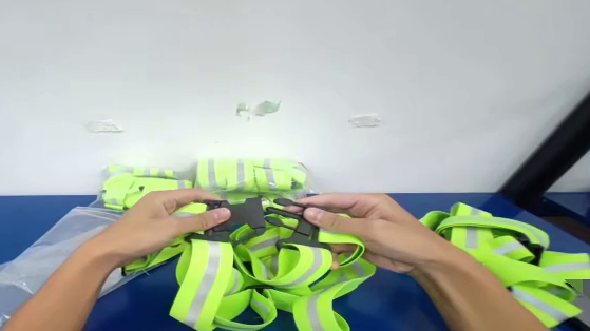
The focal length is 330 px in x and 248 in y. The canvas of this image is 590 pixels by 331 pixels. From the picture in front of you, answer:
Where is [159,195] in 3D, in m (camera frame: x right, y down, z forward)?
(-0.117, 0.031, 0.279)

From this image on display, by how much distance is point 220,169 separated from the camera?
0.459m

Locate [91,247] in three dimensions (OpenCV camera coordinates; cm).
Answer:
(-15.5, 8.0, 21.8)

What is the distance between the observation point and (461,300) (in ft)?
0.947

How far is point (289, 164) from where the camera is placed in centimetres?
49.0

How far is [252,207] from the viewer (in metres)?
0.307

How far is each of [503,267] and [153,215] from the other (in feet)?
1.134

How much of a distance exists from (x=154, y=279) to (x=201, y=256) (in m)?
0.129

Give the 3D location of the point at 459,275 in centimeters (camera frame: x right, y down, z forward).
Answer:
(12.2, 11.5, 29.4)

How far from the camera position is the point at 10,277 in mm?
238

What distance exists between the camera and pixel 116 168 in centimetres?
44.7

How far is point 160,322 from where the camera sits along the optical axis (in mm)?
288

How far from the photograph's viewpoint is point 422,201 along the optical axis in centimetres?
70.6

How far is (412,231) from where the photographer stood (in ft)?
0.976
